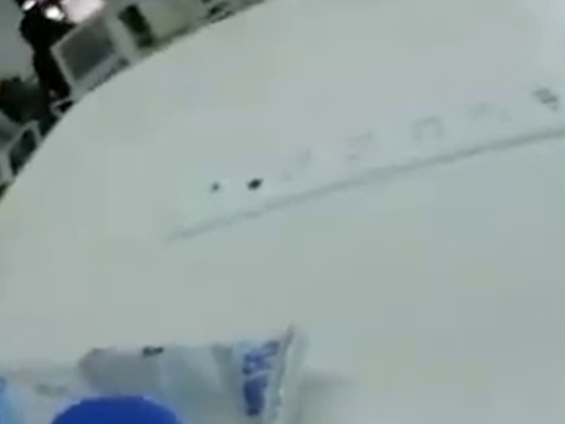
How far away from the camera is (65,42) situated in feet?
6.883

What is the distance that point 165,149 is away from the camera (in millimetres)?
381

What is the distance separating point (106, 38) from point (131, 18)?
5.431ft

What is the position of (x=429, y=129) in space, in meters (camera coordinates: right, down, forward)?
(0.090, -0.052, 0.241)

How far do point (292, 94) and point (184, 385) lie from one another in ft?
0.865

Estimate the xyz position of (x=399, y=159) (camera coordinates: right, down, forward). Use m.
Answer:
(0.068, -0.032, 0.232)

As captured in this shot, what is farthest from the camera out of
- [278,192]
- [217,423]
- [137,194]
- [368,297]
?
[137,194]

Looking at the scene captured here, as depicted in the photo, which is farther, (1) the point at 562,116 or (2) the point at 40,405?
(1) the point at 562,116

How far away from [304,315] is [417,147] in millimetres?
121

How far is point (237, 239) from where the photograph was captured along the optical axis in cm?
23.8

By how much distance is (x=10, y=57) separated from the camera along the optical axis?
377.4 cm

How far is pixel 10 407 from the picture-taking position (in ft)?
0.591

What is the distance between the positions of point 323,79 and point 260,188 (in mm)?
140

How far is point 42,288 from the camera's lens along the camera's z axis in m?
0.307

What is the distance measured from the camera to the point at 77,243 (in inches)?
13.06

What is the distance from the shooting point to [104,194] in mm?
376

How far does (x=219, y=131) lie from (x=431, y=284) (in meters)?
0.243

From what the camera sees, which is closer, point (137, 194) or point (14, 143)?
point (137, 194)

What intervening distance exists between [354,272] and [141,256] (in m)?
0.154

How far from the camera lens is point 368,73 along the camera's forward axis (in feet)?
1.070

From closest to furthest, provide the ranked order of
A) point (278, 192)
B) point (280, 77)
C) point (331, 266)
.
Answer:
1. point (331, 266)
2. point (278, 192)
3. point (280, 77)

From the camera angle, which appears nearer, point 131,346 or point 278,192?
point 131,346

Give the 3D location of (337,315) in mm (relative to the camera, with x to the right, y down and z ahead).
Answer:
(24, 44, 174)
